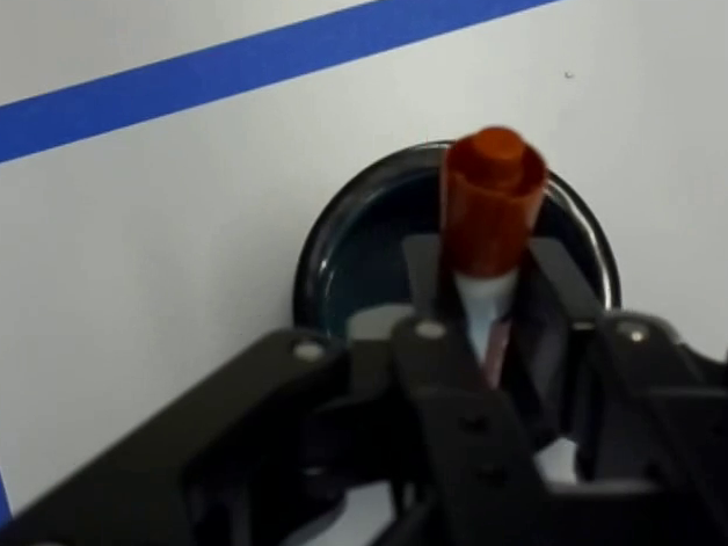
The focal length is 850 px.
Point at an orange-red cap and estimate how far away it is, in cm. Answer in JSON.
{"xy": [494, 170], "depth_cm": 14.6}
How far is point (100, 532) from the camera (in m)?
0.087
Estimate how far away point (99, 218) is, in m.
0.348
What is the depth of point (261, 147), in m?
0.359
